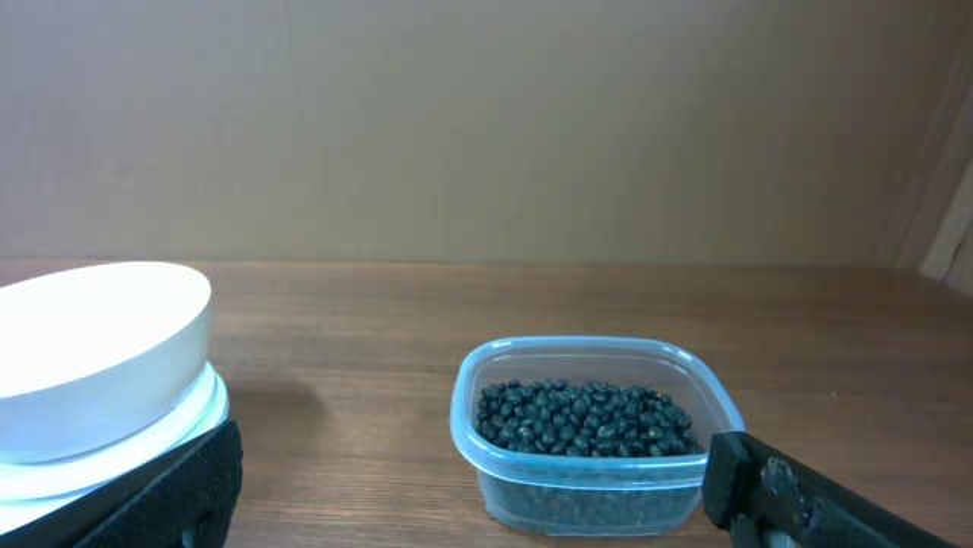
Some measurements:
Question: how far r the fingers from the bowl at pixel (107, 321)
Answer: 411 mm.

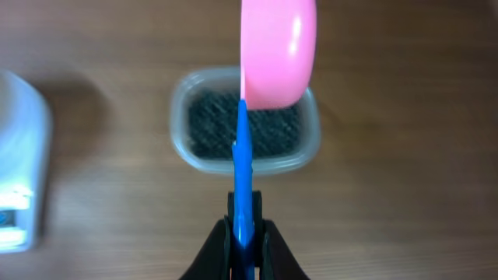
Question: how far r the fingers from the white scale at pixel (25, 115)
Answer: 338 mm.

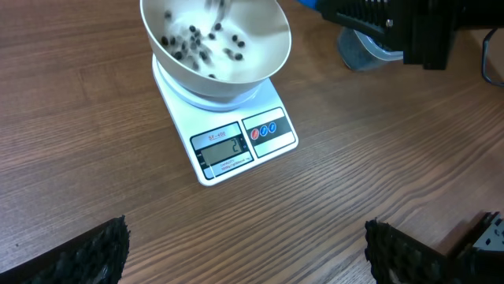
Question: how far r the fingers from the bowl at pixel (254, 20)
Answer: 316 mm.

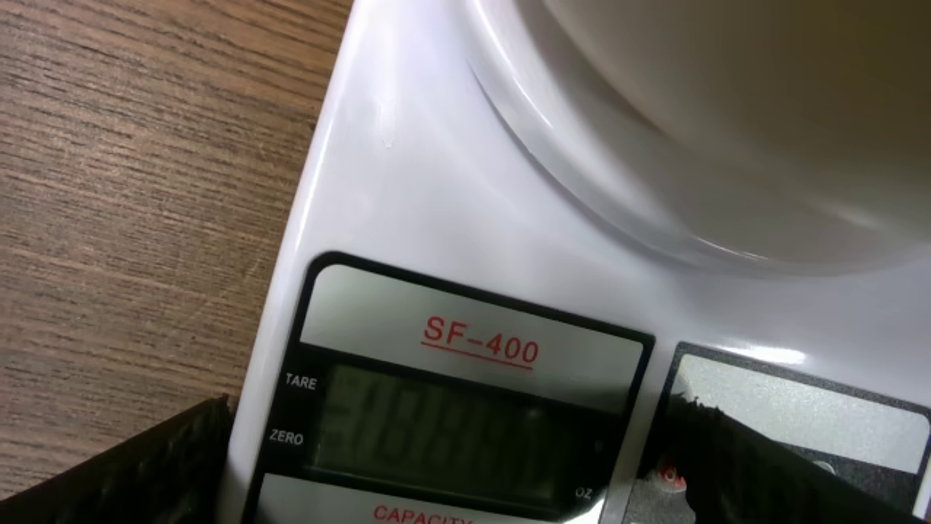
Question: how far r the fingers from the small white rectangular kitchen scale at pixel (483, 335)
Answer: 22 mm.

